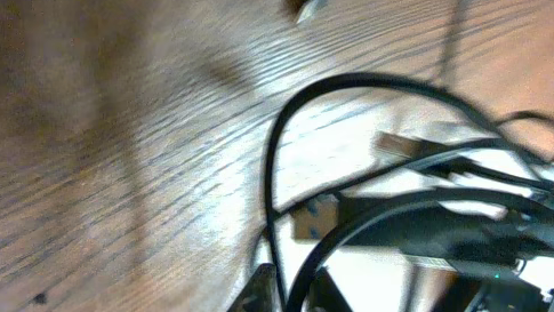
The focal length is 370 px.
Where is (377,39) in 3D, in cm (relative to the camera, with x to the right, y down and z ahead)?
(4.7, -5.5, 17.0)

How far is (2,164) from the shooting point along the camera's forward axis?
8.7 centimetres

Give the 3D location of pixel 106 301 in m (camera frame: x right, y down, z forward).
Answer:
(-0.053, 0.045, 0.118)

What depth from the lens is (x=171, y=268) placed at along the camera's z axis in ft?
0.432

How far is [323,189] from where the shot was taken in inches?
7.12

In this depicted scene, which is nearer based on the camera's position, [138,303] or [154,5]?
[154,5]

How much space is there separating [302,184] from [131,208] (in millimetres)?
77

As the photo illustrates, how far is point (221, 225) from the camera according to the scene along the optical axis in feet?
0.464

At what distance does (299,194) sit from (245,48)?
0.242 feet

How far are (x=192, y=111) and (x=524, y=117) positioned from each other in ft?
1.517

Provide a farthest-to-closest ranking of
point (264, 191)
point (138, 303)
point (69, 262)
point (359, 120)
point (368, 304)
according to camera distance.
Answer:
point (368, 304)
point (359, 120)
point (264, 191)
point (138, 303)
point (69, 262)

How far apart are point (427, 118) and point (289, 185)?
12.8cm

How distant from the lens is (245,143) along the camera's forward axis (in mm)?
136

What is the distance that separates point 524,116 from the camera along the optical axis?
43.6cm

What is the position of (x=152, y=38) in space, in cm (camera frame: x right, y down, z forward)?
(-3.3, -3.1, 10.0)

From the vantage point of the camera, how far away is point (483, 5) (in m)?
0.241

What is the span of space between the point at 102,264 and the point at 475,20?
0.258 metres

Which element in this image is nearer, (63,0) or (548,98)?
(63,0)

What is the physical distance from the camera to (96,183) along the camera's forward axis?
103 mm

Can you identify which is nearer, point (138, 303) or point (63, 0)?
point (63, 0)

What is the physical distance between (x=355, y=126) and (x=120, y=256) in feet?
0.387

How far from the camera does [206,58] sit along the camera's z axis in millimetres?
113

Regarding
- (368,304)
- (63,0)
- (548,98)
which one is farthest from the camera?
(548,98)
